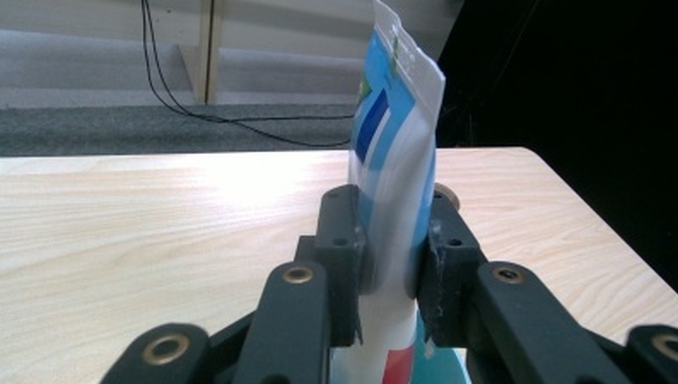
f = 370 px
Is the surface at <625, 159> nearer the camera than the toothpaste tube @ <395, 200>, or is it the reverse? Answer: The toothpaste tube @ <395, 200>
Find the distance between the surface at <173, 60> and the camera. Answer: About 159.3 centimeters
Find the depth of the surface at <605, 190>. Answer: About 110.0 centimeters
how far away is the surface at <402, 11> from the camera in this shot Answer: About 155.4 centimeters
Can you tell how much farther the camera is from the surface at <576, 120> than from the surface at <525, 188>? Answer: About 66.2 centimeters
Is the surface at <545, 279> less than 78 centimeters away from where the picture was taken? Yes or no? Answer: Yes
